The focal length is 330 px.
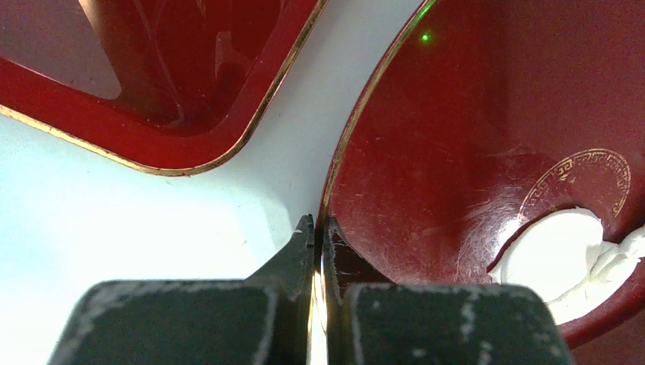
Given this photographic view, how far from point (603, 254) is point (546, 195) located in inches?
2.79

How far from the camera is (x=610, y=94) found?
15.3 cm

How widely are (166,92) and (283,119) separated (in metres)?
0.044

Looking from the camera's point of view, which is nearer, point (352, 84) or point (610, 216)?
point (352, 84)

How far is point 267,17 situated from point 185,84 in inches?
1.53

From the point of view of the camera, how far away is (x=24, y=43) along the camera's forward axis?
0.347 ft

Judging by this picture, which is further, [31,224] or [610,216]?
[610,216]

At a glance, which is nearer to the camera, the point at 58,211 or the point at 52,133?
the point at 52,133

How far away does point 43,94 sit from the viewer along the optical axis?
105mm

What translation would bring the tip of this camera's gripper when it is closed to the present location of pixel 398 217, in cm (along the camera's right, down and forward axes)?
(3.6, -0.3, 0.5)

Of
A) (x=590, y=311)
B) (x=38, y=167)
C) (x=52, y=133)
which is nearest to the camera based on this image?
(x=52, y=133)

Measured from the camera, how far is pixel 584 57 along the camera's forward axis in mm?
141

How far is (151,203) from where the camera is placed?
0.137 m

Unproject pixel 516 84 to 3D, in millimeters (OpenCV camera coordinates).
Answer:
(82, -42, 139)

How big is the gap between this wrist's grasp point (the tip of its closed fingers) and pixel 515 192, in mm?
101

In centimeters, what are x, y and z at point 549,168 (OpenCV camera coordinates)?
(11.3, -0.7, 16.4)

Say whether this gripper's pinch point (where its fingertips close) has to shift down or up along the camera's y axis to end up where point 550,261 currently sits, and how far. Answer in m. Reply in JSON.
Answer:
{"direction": "down", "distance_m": 0.027}

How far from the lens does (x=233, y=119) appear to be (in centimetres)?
12.4

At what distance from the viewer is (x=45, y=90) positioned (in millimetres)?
107

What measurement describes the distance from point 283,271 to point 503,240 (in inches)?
5.67

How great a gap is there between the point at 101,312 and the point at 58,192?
4.96 inches

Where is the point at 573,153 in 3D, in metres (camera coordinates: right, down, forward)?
(0.125, -0.015, 0.163)

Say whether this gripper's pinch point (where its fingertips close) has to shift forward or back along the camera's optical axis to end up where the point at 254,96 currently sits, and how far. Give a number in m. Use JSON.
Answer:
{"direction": "back", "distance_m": 0.029}

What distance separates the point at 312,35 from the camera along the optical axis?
0.121 m

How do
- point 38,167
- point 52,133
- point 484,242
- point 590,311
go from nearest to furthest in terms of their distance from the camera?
point 52,133, point 38,167, point 484,242, point 590,311

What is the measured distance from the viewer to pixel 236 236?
5.98 inches

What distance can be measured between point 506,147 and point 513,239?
0.059 metres
